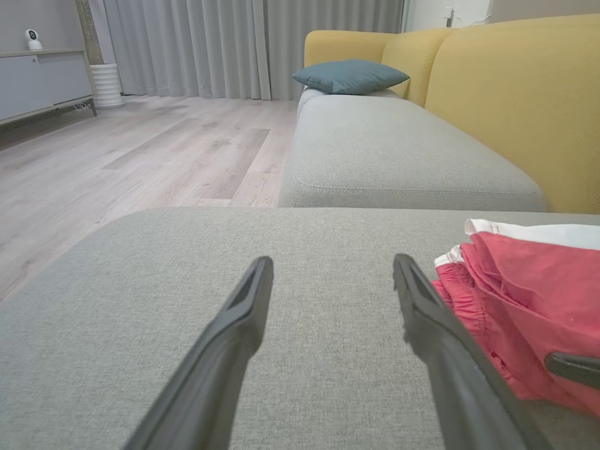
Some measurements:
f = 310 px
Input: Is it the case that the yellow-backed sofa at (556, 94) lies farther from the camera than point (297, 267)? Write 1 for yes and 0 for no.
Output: 1
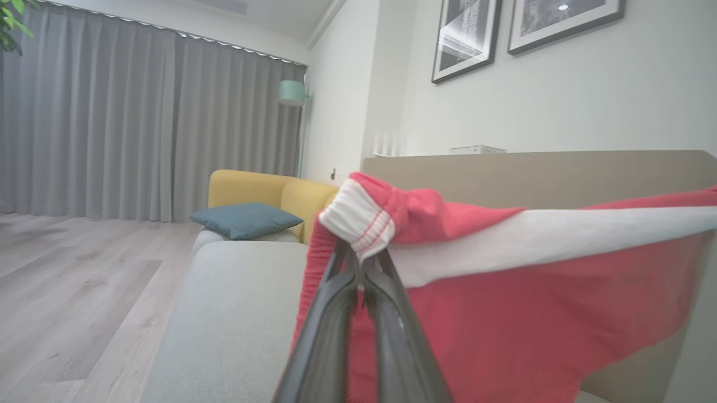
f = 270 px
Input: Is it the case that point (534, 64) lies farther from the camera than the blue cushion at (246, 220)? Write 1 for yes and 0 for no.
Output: 0
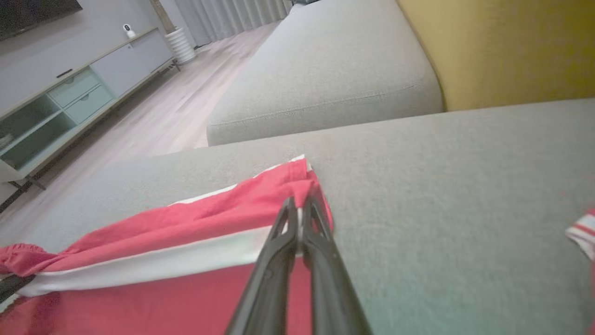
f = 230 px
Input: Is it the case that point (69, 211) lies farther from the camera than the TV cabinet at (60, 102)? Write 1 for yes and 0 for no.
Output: 0
